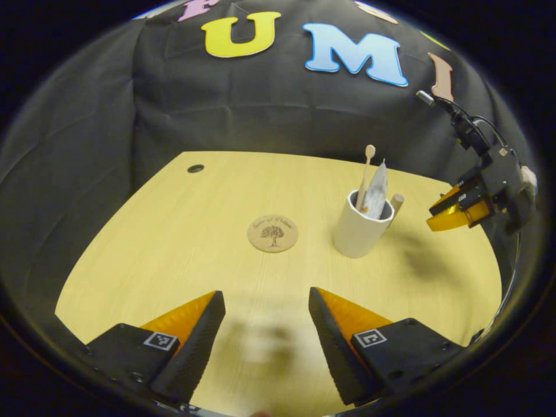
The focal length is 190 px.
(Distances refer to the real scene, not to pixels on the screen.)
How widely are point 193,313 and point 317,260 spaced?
33.5 cm

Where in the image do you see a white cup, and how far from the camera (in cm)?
[356, 231], 33.8 cm

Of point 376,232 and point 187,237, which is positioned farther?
point 187,237

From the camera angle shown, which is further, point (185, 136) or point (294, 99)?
point (185, 136)

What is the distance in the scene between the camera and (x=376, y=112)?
1.792 ft

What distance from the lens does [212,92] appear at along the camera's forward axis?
1.995ft

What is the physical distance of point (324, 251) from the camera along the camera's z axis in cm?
41.2

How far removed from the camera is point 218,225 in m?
0.462

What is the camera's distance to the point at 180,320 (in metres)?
0.084

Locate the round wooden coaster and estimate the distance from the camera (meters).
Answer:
(273, 233), 0.449 meters

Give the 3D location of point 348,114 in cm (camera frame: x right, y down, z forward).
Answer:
(27.5, -40.1, 58.4)

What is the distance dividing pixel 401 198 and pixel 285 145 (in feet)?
1.785

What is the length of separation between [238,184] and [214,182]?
0.092 metres

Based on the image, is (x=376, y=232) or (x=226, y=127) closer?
(x=376, y=232)

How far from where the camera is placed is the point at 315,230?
46.2cm

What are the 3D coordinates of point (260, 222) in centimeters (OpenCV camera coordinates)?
(-4.6, 4.0, 47.8)

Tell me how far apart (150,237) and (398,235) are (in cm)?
68.7

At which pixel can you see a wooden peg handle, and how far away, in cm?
[396,202], 29.4 cm

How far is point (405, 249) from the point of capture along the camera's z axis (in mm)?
397

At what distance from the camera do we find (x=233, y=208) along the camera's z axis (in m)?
0.510

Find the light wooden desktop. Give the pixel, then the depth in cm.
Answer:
(167,237), 41.9 cm

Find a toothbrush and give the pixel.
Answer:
(366, 169)
